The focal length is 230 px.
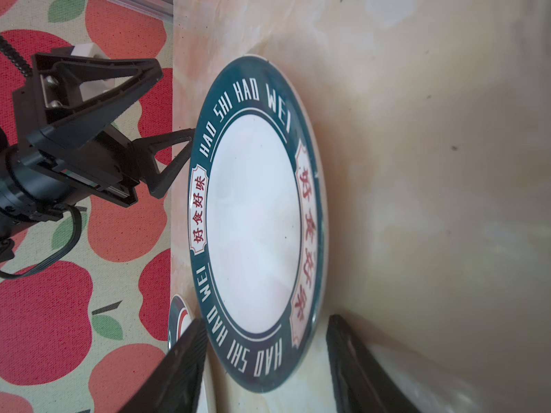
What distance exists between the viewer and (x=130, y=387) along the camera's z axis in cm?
45.0

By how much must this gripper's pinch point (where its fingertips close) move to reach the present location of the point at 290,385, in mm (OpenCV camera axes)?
(13, 44, 34)

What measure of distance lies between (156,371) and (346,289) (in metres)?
0.070

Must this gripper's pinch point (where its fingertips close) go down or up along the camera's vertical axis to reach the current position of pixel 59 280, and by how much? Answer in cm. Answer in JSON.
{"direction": "down", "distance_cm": 6.8}

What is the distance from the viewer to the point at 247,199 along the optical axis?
0.508 feet

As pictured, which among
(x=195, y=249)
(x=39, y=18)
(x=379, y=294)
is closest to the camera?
(x=379, y=294)

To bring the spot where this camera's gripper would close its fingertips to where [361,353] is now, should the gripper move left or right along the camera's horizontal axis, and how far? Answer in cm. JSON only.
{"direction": "right", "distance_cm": 3.1}

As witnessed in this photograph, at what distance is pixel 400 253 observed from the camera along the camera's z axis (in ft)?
0.252

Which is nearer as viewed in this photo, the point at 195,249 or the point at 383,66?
the point at 383,66

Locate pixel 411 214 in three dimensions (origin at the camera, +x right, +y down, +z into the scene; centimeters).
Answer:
(4.2, 0.2, 7.4)

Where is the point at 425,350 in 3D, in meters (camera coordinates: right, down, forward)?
(0.044, 0.040, 0.072)

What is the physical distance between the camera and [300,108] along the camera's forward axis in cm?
8.4

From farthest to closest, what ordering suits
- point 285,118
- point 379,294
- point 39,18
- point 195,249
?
1. point 39,18
2. point 195,249
3. point 285,118
4. point 379,294

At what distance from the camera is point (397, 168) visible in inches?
3.00

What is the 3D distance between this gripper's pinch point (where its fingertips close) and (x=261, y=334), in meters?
0.045

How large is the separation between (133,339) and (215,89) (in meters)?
0.485

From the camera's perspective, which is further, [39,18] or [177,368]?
[39,18]

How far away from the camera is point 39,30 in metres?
0.335

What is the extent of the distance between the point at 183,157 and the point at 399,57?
0.705 feet

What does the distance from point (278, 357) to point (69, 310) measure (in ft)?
1.495

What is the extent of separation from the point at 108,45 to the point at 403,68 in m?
0.513

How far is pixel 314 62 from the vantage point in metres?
0.105

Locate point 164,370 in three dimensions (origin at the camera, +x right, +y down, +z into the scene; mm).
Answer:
(-32, 43, 66)

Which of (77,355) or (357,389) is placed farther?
(77,355)

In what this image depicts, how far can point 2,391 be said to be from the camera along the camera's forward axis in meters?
0.347

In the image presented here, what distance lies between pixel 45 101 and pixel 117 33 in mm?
376

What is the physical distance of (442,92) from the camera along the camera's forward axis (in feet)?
0.213
